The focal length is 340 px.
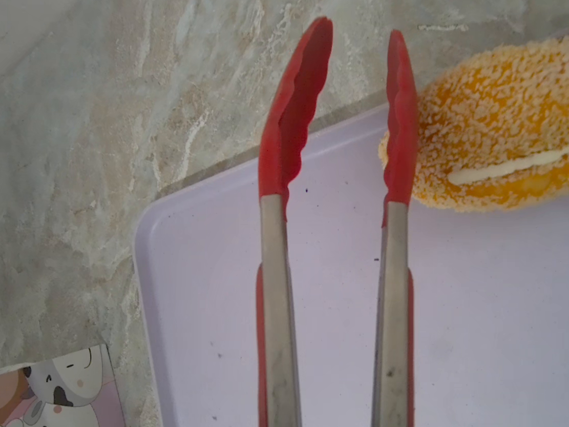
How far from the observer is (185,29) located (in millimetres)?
298

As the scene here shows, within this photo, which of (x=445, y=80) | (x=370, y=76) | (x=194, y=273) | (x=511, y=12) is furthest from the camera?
(x=194, y=273)

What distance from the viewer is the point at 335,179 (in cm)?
21.7

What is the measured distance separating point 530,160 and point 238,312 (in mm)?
201

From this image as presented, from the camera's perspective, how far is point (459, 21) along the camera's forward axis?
0.19 metres

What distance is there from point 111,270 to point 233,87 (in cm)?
18.8

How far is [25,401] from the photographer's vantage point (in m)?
0.27

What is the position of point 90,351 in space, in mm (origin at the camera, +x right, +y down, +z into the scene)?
(-166, 115, 321)

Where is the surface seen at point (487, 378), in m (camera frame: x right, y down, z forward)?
(0.107, 0.082, 0.160)

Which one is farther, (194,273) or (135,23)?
(135,23)

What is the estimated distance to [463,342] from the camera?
16.8 centimetres

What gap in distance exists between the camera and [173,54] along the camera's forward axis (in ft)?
0.99

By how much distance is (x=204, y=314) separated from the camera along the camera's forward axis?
0.880 ft

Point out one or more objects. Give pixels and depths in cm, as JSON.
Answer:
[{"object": "seeded orange bun", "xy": [533, 125], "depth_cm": 11.9}, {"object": "flat lilac tray", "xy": [555, 348], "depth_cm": 14.5}]

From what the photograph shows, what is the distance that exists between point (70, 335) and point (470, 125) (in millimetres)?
389

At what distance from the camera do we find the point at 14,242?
1.381 ft

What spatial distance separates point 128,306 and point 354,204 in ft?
0.74

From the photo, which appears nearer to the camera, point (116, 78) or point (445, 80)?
point (445, 80)
